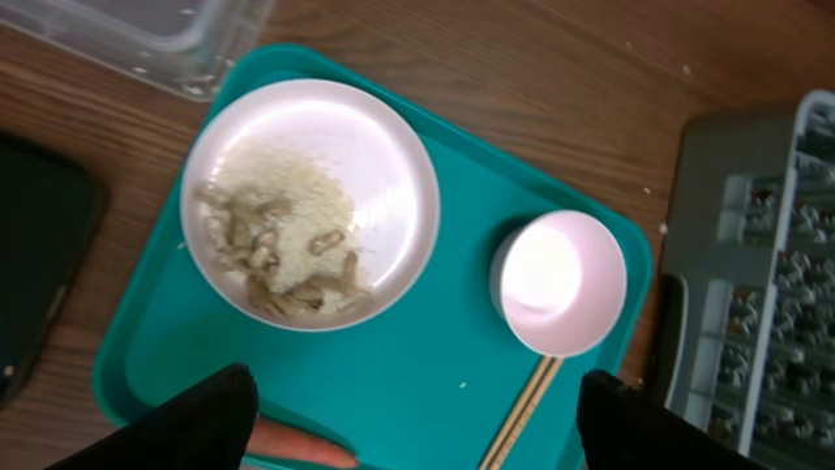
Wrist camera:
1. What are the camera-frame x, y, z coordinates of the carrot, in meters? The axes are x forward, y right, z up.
(0.312, -0.103, -0.152)
